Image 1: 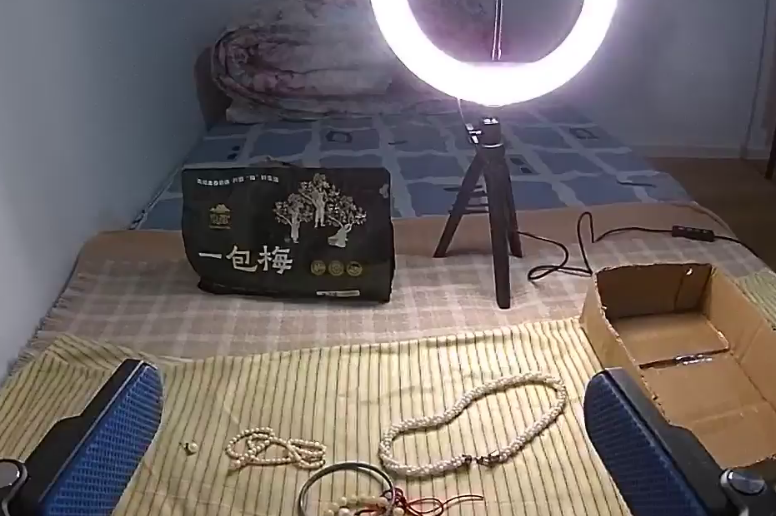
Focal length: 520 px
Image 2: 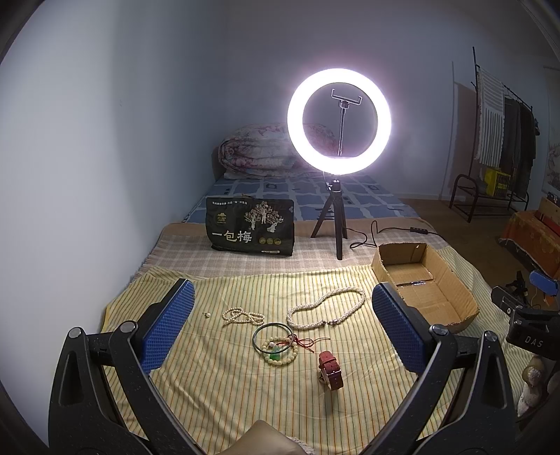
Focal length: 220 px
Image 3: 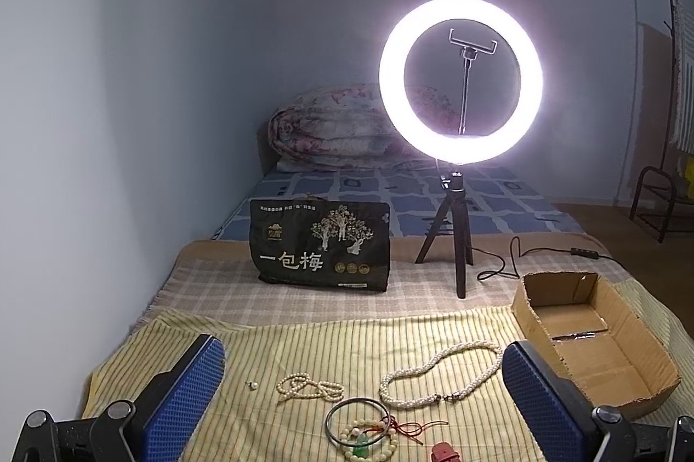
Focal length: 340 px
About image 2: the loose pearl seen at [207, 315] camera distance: 36.3 centimetres.
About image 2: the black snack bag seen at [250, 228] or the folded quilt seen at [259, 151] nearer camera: The black snack bag.
